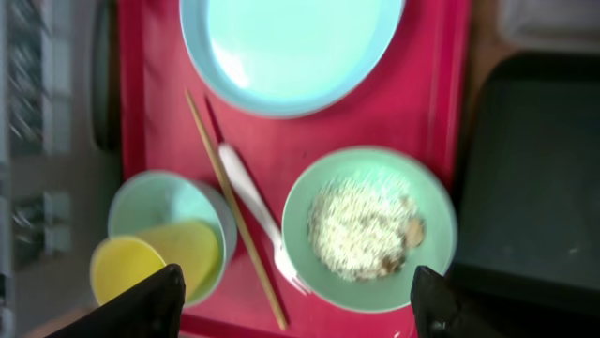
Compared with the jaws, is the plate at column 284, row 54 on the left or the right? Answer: left
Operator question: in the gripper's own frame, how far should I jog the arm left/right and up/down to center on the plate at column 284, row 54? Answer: left by 1.2 cm, up by 5.1 cm
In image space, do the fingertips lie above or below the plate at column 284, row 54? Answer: below
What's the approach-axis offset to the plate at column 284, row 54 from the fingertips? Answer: about 20.6 cm
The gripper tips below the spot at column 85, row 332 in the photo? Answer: no
